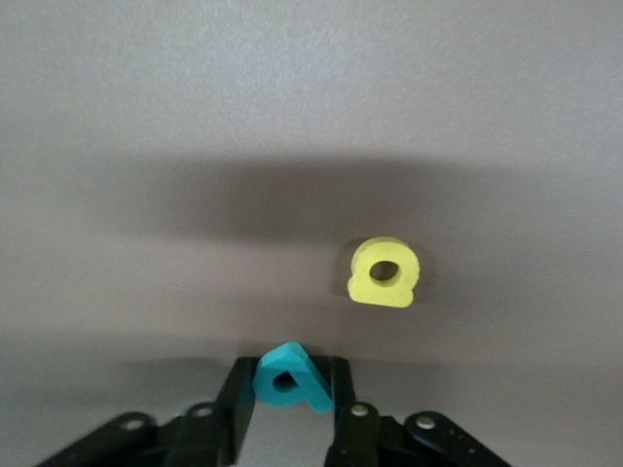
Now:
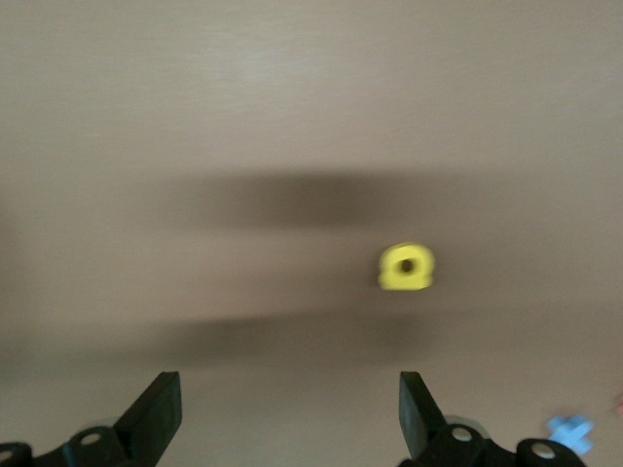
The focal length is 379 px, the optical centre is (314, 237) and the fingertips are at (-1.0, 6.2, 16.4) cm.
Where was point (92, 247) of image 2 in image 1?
out of view
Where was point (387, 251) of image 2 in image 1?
[360, 248]
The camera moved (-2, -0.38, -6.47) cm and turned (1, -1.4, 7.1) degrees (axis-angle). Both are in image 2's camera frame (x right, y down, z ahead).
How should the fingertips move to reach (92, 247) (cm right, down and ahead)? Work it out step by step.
Match in image 1: out of view, so can't triangulate
Estimated depth ~ 20.0 cm
Right of the camera = (x - centre x) * depth / focal length = (92 - 314) * 20.0 / 379 = -11.7 cm
Down from the camera = (y - centre y) * depth / focal length = (247 - 237) * 20.0 / 379 = 0.5 cm
From the fingertips = (right, down, depth) - fingertips = (-11.7, 0.5, 20.0) - (-1.0, 6.2, 16.4) = (-10.7, -5.7, 3.6) cm
Between the fingers? no
